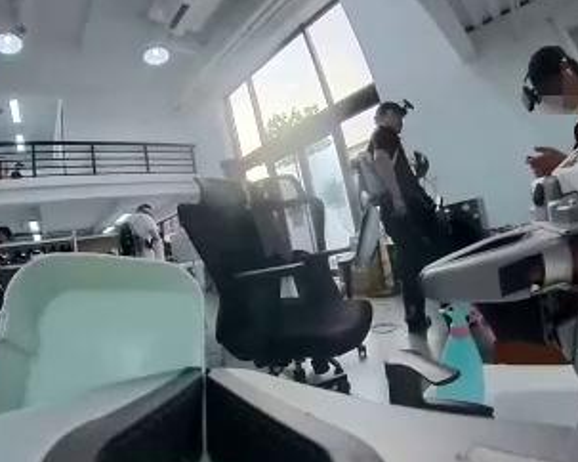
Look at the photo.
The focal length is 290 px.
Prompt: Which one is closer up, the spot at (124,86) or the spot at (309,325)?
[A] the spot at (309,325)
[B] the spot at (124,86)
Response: [A] the spot at (309,325)

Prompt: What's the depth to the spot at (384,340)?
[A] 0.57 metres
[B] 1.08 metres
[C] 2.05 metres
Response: [C] 2.05 metres

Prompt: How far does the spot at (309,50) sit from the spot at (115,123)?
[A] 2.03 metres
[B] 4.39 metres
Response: [B] 4.39 metres

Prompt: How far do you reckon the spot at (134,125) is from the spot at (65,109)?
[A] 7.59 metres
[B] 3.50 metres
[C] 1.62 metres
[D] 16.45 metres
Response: [C] 1.62 metres

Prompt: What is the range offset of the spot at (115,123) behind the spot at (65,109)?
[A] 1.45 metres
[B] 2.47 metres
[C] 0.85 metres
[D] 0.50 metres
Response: [C] 0.85 metres

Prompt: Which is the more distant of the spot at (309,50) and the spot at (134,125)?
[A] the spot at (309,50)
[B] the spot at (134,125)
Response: [B] the spot at (134,125)

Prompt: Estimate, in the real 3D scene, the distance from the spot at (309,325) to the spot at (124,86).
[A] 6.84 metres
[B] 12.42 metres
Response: [A] 6.84 metres

